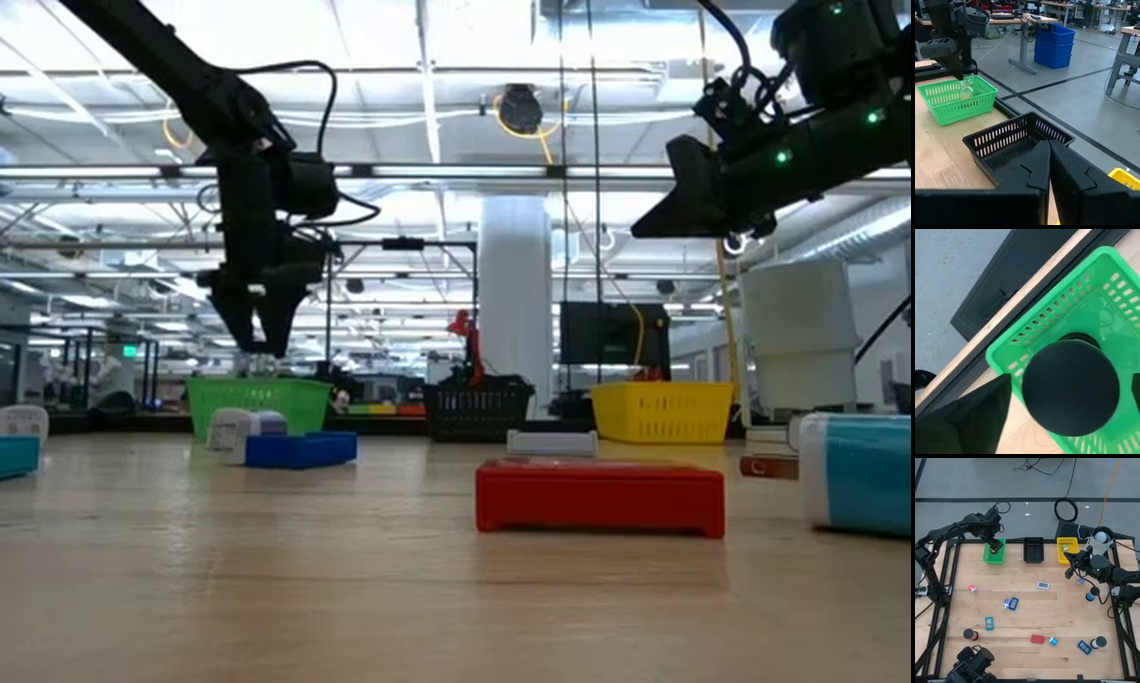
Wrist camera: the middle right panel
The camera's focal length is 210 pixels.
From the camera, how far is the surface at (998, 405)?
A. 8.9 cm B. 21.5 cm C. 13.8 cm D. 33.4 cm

A. 8.9 cm

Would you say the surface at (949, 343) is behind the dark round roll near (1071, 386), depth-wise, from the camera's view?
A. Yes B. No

A. Yes

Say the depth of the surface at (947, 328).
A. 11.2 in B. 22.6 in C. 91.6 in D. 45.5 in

D. 45.5 in

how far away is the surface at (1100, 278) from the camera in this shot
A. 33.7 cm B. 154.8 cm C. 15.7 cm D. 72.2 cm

C. 15.7 cm

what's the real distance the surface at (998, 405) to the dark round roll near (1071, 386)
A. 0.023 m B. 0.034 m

B. 0.034 m

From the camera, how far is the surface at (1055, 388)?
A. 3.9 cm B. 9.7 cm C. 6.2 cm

B. 9.7 cm

